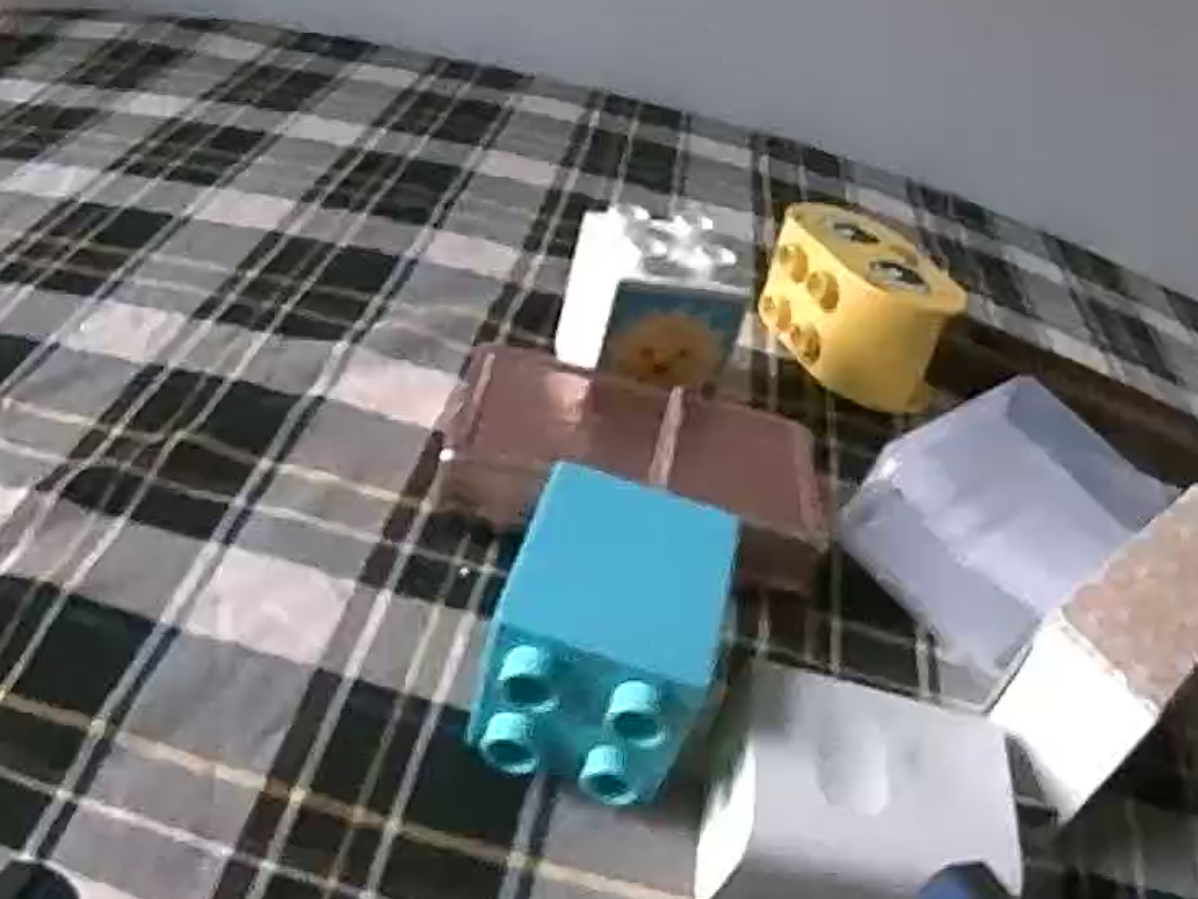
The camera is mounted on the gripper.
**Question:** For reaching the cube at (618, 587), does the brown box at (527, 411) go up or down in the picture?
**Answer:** down

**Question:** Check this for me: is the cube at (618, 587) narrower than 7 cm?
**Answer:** yes

